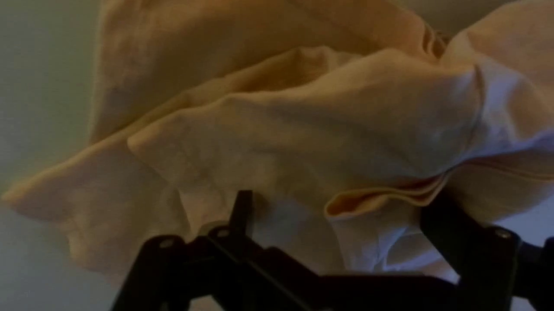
Q: From where this photo was taken, how far away is the pinkish-beige towel at (311, 125)?
A: The range from the camera to the pinkish-beige towel at (311, 125) is 12.4 cm.
Q: Hey, which is nearer the camera, pixel (151, 21) or pixel (498, 296)?
A: Between pixel (498, 296) and pixel (151, 21), the nearer to the camera turns out to be pixel (498, 296).
Q: Let me check the distance from pixel (177, 107) to the pinkish-beige towel at (311, 125).
A: The vector from pixel (177, 107) to the pinkish-beige towel at (311, 125) has a length of 6.8 cm.
